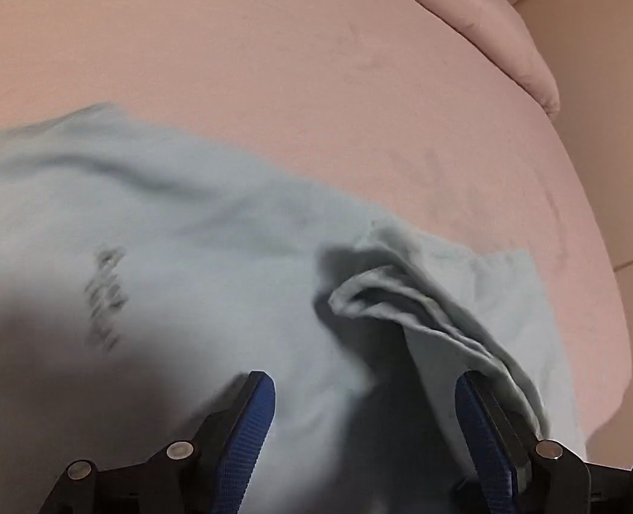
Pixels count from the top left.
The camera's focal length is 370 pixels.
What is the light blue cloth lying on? A pink, fabric-covered surface
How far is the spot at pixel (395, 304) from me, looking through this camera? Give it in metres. ~0.133 meters
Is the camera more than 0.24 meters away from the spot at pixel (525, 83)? yes
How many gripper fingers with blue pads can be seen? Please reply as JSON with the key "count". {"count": 2}
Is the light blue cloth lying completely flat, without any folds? No, part of it on the right is folded and raised.
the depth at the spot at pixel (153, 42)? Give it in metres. ~0.158 meters
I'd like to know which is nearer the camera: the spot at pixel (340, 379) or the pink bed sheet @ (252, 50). the spot at pixel (340, 379)
